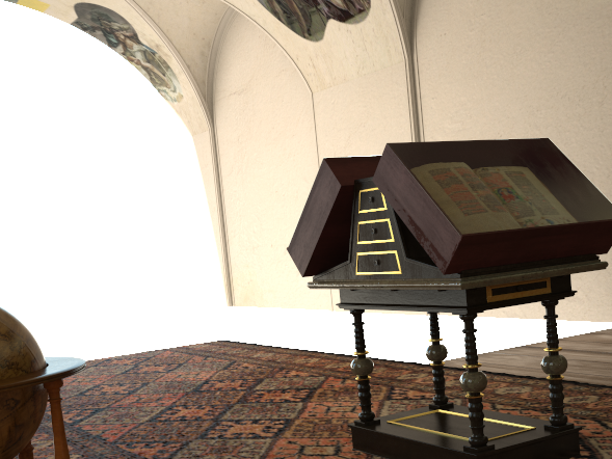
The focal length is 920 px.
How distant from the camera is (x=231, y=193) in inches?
847

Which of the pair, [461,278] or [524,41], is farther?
[524,41]

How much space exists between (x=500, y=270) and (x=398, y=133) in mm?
10695

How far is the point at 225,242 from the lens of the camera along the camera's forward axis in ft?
72.2

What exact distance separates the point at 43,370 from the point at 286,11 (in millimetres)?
13424

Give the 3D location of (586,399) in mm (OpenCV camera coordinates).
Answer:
(2192, 1323, 7021)

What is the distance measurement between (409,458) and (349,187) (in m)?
1.71

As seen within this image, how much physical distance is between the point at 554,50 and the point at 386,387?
6.14 meters

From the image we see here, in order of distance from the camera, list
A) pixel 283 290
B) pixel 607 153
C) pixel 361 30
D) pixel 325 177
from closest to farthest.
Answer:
1. pixel 325 177
2. pixel 607 153
3. pixel 361 30
4. pixel 283 290

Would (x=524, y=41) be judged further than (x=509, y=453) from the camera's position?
Yes

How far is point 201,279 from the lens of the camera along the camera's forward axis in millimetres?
23270

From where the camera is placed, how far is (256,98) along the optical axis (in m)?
20.1

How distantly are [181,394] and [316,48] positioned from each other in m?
9.32

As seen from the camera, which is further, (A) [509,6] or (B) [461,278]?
(A) [509,6]

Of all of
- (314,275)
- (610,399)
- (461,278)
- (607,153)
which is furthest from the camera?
(607,153)

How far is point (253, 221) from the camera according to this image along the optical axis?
67.9 feet

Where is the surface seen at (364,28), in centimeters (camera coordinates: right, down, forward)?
(98, -334, 1570)

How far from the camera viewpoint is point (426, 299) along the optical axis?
5.33 meters

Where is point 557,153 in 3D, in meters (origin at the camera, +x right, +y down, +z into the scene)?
(1.55, -0.47, 5.68)

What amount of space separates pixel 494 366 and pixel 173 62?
14.1 metres

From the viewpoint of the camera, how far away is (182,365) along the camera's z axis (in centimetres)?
1163

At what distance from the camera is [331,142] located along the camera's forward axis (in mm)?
17357

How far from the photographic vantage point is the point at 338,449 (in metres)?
6.20
